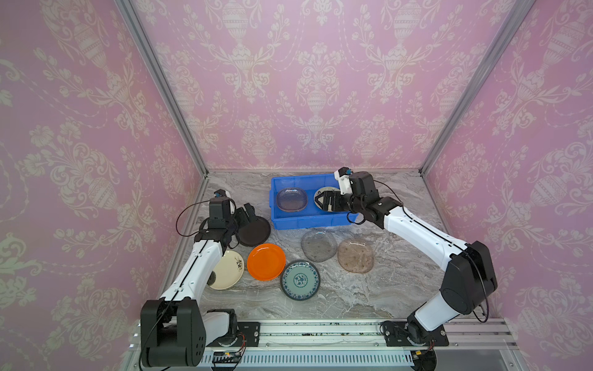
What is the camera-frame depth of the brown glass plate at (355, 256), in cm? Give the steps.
True span ≈ 13.7 cm
Edge pixels: (355, 239), (355, 273)
Apparent span = 273 - 239 = 34 px
Focal length ≈ 230 px
Depth = focal length · true span / apparent span = 230 · 13.7 / 34 = 92.7 cm
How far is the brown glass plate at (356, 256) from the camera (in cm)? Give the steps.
True span ≈ 14.7 cm
Edge pixels: (337, 256), (374, 256)
Apparent span = 374 - 337 = 37 px
Depth = focal length · true span / apparent span = 230 · 14.7 / 37 = 91.4 cm
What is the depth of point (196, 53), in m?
0.833
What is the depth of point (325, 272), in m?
0.892
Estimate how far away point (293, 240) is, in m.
0.975
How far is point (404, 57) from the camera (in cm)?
83.1
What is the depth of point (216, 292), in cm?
84.5
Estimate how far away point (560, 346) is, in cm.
61.4
